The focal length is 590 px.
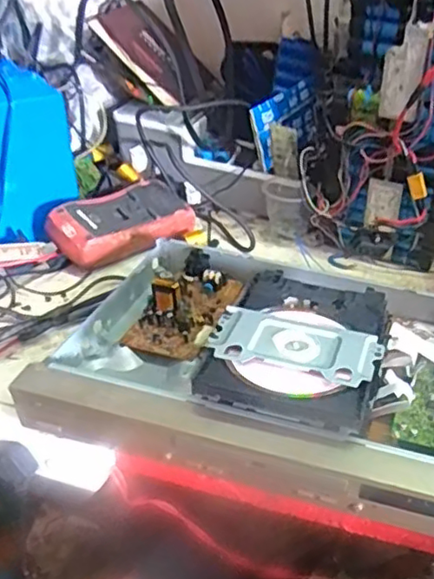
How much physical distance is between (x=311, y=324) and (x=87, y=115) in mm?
511

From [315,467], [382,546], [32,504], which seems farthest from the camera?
[32,504]

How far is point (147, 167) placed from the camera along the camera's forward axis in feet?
2.835

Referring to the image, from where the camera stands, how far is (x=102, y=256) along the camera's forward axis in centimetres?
71.8

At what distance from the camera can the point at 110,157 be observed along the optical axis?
924 mm

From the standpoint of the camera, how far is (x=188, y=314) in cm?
61.0

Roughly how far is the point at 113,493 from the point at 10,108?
50.3cm

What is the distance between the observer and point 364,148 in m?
0.680

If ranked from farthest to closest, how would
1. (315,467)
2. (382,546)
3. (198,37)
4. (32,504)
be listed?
1. (198,37)
2. (32,504)
3. (382,546)
4. (315,467)

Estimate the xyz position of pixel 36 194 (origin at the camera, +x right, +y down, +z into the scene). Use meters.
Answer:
(-0.202, -0.099, 0.757)

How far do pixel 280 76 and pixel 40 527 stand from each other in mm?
678

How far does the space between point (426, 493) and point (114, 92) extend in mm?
691

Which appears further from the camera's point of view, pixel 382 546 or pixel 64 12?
pixel 64 12

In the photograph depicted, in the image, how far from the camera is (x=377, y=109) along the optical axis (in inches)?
26.05

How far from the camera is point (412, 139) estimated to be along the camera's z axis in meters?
0.645

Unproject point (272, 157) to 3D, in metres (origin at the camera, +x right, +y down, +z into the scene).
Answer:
(0.072, -0.153, 0.769)

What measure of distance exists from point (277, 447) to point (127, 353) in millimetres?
209

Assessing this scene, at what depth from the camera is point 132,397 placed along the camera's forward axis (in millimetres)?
476

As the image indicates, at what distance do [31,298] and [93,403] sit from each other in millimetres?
246

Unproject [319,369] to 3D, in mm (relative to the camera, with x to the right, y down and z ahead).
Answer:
(80, 63, 449)

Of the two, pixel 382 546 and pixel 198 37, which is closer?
pixel 382 546

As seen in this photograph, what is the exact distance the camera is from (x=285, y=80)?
0.804 m
